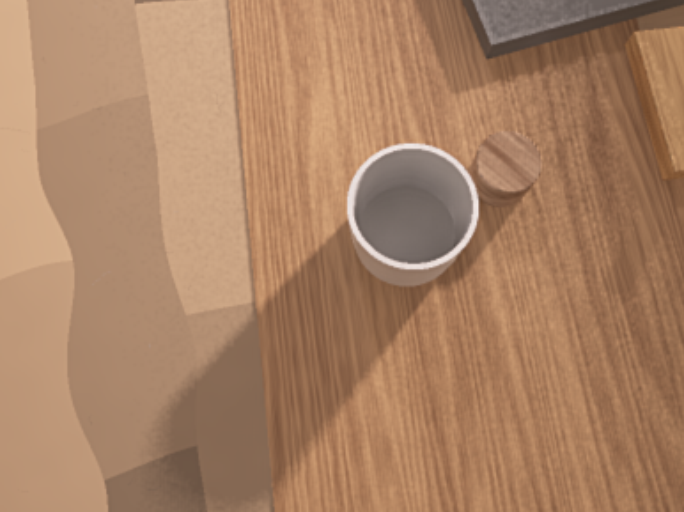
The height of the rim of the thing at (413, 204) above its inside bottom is 51 millimeters.
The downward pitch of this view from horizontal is 77 degrees.
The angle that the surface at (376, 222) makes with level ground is 0 degrees.
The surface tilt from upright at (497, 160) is 90 degrees.
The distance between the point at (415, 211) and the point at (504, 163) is 54 millimeters.
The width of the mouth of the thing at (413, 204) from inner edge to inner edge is 56 millimeters.
